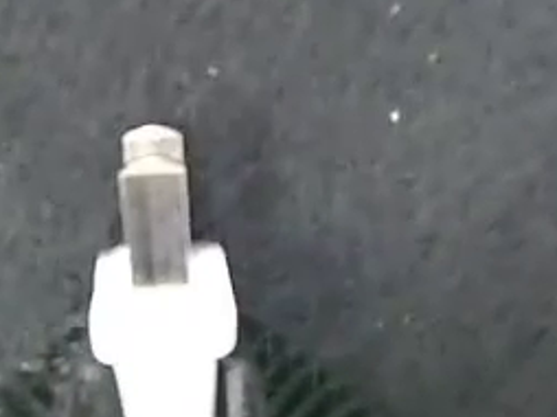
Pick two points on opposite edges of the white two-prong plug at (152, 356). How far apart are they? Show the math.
Actual span ≈ 1.5 cm
Opposite edges: (95, 356), (226, 356)
Span in pixels = 226 − 95 = 131 px
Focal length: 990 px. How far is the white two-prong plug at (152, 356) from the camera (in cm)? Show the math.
Depth = focal length × actual span ÷ span in pixels = 990 × 1.5 ÷ 131 = 11.3 cm
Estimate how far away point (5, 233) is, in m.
0.113
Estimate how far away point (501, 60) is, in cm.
11.3
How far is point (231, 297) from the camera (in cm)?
11.2
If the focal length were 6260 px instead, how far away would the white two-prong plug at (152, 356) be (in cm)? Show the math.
Depth = focal length × actual span ÷ span in pixels = 6260 × 1.5 ÷ 131 = 71.7 cm
